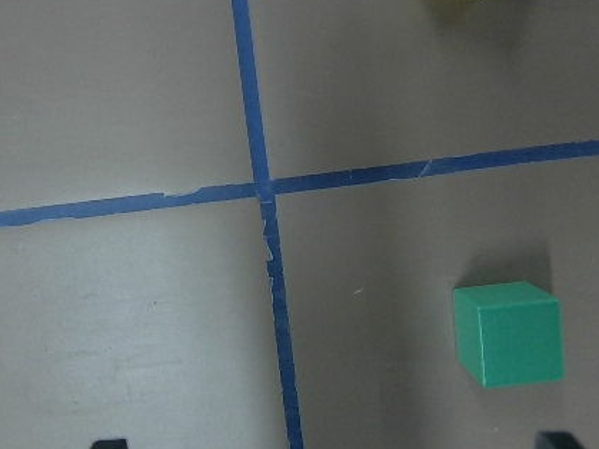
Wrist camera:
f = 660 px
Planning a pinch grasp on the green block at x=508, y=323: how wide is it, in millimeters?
Somewhere near 63 millimeters.
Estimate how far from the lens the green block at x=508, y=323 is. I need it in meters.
It's about 0.388 meters away.
